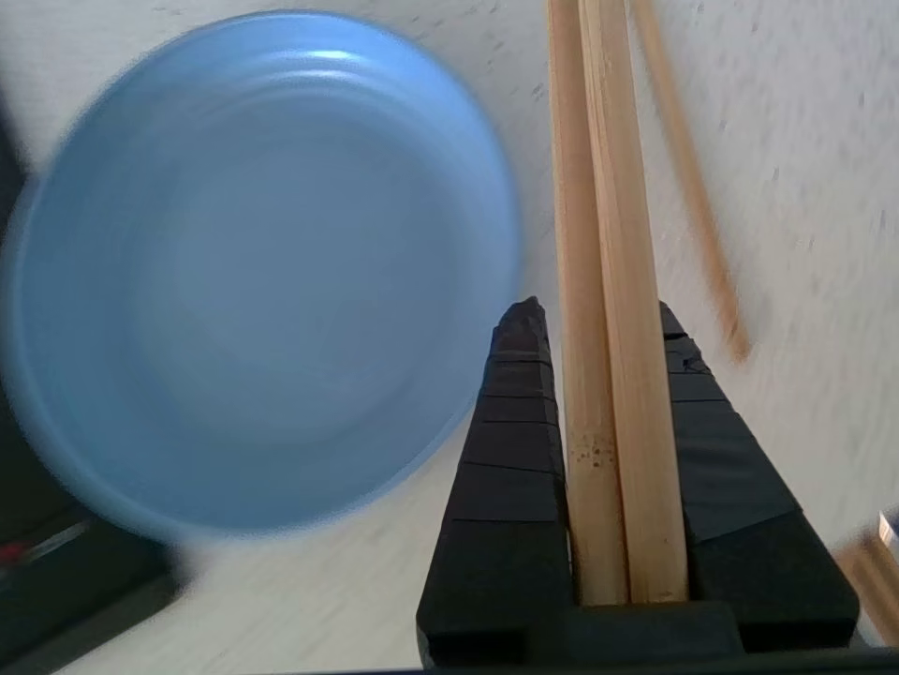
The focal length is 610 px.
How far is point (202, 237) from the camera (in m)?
0.250
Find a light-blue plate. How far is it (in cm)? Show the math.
Location: (258, 268)
Edge pixels: (89, 109), (431, 452)
Span in the image = sqrt((431 - 89)^2 + (452 - 109)^2) = 484 px
True span ≈ 18.8 cm
Distance from the camera = focal length * true span / span in the image = 610 * 18.8 / 484 = 23.7 cm
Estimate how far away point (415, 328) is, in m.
0.236
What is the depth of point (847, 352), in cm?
22.5
